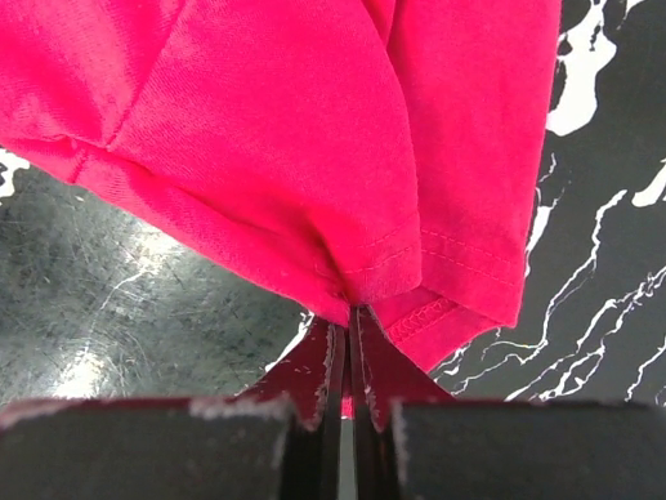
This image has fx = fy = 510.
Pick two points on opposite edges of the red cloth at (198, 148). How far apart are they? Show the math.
True span ≈ 15.0 cm
Endpoints: (8, 148), (540, 148)
Span in the image = 540 - 8 = 532 px
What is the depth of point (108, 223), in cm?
15.2
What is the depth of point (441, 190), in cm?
15.4
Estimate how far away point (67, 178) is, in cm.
13.4
